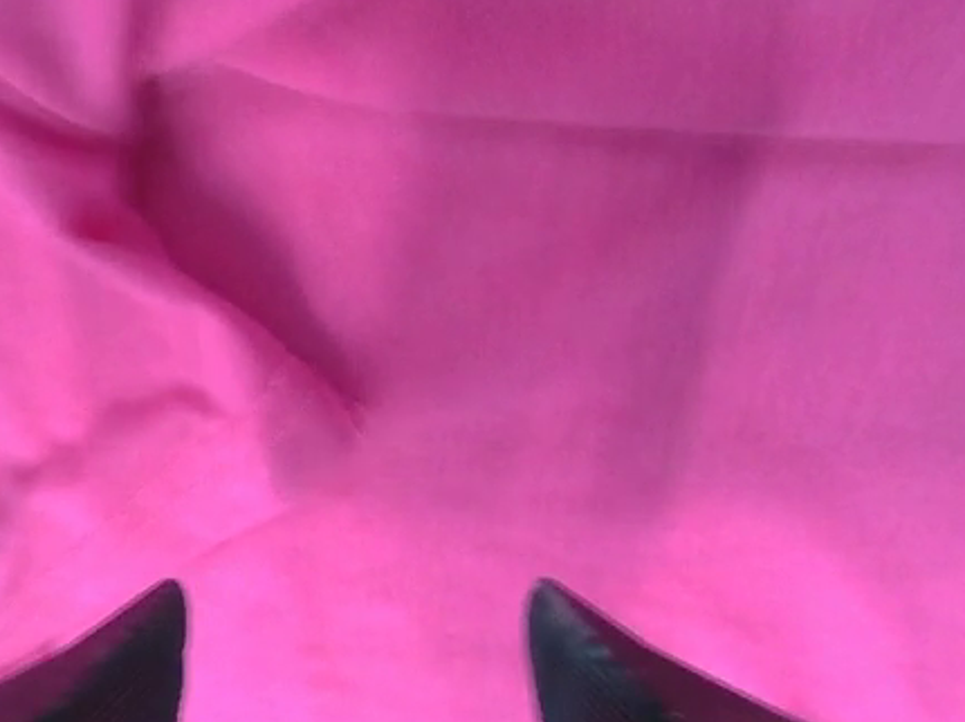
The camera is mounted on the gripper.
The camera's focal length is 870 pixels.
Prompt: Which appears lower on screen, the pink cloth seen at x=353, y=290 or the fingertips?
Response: the fingertips

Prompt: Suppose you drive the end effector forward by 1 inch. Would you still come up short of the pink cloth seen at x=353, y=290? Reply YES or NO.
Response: YES

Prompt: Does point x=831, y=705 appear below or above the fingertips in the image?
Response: below

